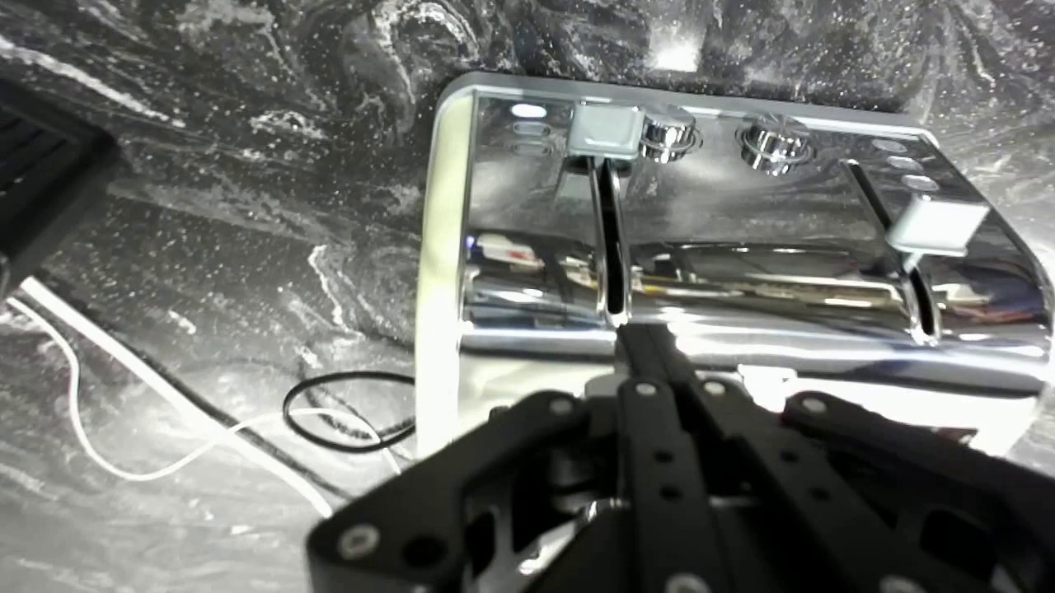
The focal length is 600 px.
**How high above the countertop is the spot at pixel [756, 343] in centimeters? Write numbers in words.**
sixteen centimetres

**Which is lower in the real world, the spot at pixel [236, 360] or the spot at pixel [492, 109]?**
the spot at pixel [236, 360]

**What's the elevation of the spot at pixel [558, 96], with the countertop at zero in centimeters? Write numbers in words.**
three centimetres

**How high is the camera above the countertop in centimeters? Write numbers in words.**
thirty-two centimetres

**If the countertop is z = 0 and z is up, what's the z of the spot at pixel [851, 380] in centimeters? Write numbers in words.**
seventeen centimetres

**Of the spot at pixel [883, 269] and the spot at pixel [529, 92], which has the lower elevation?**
the spot at pixel [529, 92]

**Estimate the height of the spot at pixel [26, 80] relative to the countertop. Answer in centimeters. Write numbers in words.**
zero centimetres

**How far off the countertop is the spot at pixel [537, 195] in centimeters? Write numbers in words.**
eleven centimetres

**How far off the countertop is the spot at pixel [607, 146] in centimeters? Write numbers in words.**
eight centimetres

